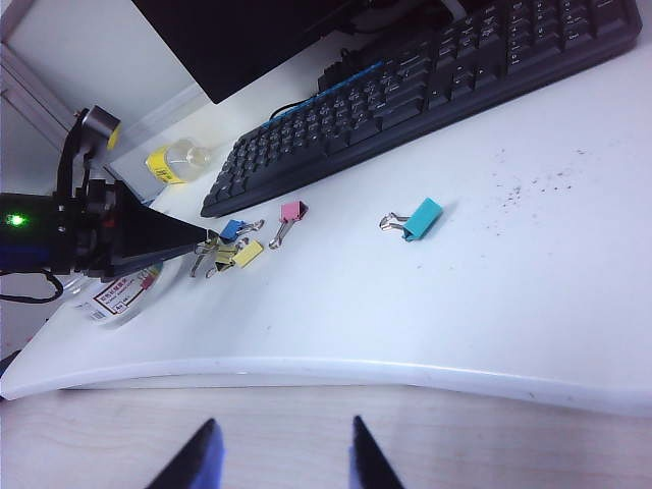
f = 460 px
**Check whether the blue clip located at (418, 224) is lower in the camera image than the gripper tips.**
no

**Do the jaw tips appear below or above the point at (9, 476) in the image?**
above

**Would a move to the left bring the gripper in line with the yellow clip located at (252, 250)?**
yes

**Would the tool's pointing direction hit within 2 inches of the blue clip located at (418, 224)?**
no

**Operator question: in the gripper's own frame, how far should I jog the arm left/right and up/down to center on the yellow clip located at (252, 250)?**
2.6 inches left / 5.4 inches down

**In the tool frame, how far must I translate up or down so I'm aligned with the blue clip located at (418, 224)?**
2.2 inches down

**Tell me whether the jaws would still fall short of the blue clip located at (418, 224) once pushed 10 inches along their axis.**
no

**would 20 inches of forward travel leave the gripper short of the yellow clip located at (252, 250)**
no

